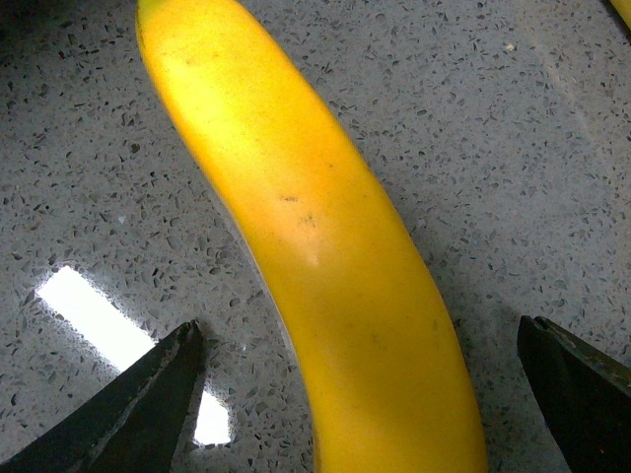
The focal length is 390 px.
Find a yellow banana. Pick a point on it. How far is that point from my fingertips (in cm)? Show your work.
Where the fingertips would meet: pixel (346, 329), depth ≈ 10.0 cm
Yellow banana: pixel (349, 281), depth ≈ 7.9 cm
Ahead = object depth - fingertip depth = 7.9 - 10.0 = -2.1 cm
Right of the fingertips ≈ -0.1 cm
Down from the fingertips ≈ -1.4 cm
Distance = √(ahead² + right² + down²) = √((-2.1)² + (-0.1)² + (-1.4)²) = 2.5 cm
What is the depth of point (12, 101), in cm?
11.6
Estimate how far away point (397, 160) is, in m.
0.13
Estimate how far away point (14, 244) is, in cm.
10.7
